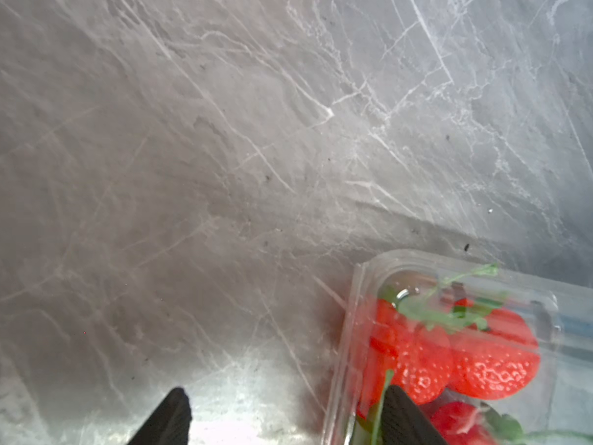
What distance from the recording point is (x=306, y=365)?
141 millimetres

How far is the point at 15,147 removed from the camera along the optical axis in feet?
0.35

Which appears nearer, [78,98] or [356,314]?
[78,98]

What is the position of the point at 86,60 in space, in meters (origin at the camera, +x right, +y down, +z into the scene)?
(-0.073, -0.053, 0.113)

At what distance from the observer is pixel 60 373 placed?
11.1 cm

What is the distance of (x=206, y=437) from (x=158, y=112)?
117mm

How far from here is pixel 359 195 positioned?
14.9 cm

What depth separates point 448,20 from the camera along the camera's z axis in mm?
165

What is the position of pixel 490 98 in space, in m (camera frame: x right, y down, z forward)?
(0.102, -0.061, 0.174)

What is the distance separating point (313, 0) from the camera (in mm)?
141

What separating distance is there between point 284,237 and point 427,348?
68 mm

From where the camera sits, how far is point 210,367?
5.03 inches

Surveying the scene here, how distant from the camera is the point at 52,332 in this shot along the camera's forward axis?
0.11 m

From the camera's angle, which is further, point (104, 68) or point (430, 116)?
point (430, 116)

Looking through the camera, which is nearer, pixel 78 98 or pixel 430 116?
pixel 78 98

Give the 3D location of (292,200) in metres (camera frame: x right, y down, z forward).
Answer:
(-0.002, -0.009, 0.138)

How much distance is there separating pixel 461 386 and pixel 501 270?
0.07 m

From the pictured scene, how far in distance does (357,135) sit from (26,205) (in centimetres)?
12.8

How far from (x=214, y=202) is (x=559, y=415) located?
0.22m

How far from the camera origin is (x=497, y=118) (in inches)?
6.93

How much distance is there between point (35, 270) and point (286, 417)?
0.352 ft
